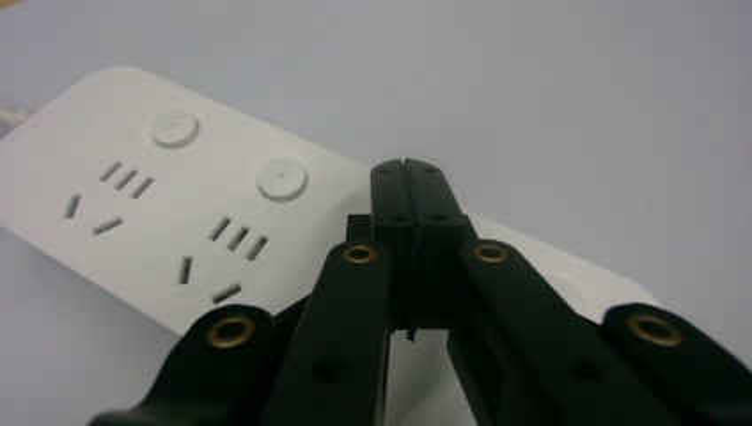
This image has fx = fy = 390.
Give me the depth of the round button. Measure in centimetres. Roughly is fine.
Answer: 12 cm.
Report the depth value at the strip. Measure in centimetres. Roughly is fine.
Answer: 12 cm.
